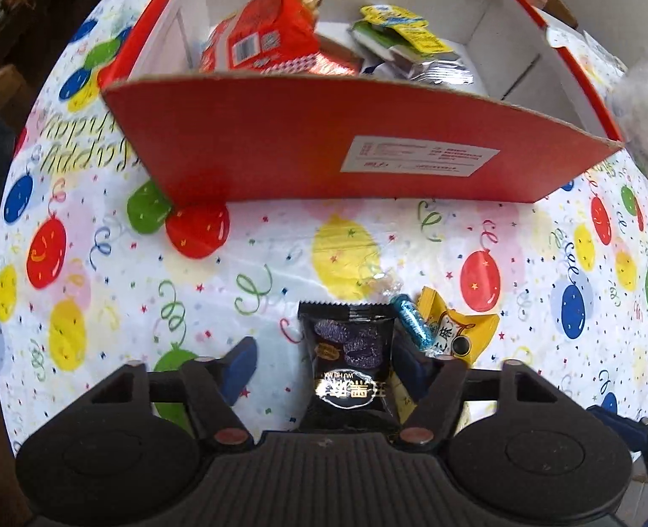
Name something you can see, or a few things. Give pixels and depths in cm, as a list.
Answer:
- orange-red bag (264, 37): 14.1 cm
- glossy black snack packet (349, 362): 14.7 cm

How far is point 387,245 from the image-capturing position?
0.198 m

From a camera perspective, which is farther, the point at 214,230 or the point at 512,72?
the point at 512,72

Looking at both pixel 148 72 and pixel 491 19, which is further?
pixel 491 19

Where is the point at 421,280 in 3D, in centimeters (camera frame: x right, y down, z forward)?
(6.2, 1.1, 19.6)

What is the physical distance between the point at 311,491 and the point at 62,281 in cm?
21.6

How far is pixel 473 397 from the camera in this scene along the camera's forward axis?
8.7 centimetres

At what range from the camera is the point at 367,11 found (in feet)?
0.716

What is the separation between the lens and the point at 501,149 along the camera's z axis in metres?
0.139

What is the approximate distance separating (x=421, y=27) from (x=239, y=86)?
202 millimetres

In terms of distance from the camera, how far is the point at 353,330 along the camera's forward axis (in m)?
0.158

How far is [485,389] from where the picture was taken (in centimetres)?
8.4

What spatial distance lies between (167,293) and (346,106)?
0.143 m

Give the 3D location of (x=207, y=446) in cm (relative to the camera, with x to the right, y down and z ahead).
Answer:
(-2.5, 3.9, 5.6)

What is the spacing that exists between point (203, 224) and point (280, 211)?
4.9 centimetres

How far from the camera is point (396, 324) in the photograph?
0.168 metres

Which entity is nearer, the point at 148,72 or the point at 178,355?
the point at 148,72

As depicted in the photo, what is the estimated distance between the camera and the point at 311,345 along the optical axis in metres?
0.155
